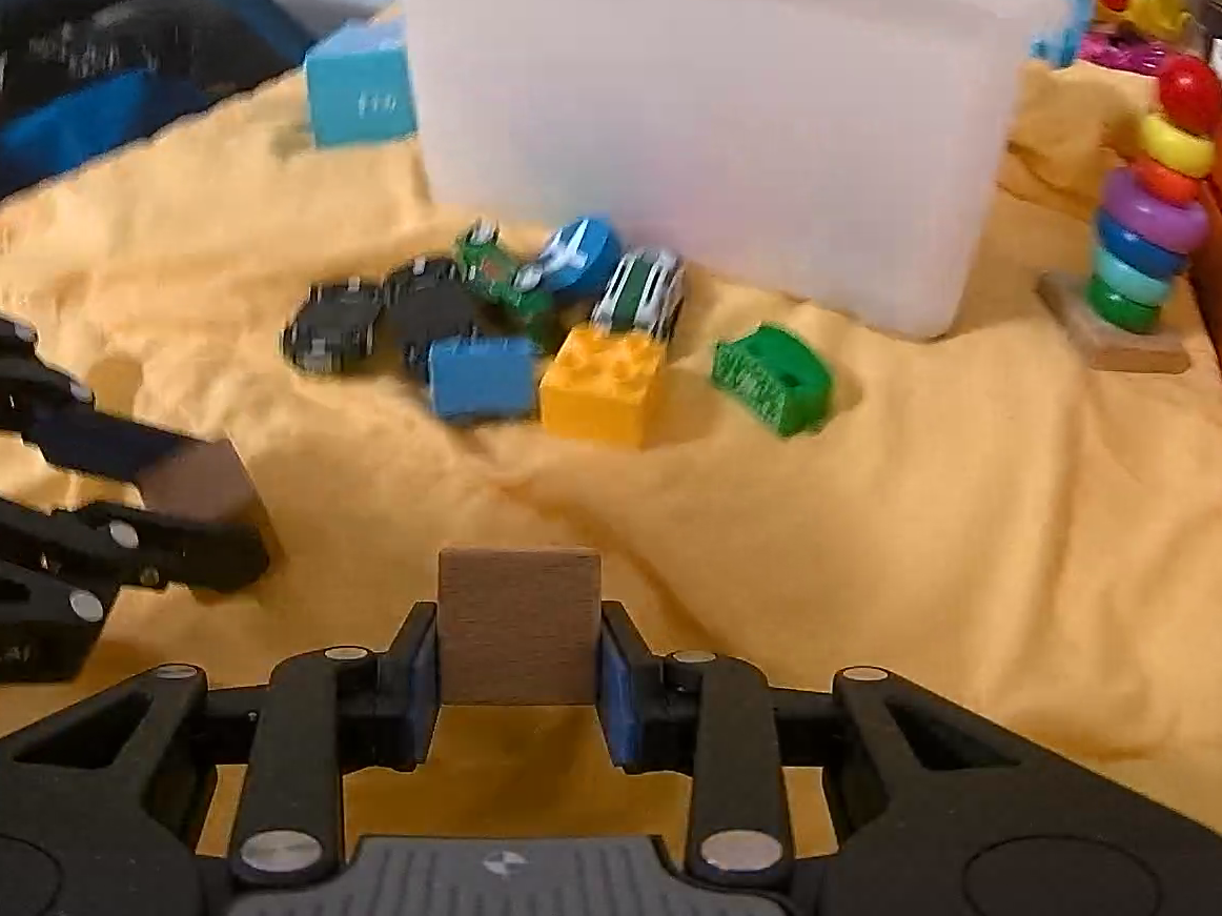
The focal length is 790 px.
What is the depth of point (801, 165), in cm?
25.3
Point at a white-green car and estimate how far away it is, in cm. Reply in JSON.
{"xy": [645, 289], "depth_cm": 26.7}
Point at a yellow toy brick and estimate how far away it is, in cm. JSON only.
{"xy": [598, 389], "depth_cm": 23.0}
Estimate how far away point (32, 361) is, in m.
0.189
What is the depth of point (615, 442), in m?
0.235
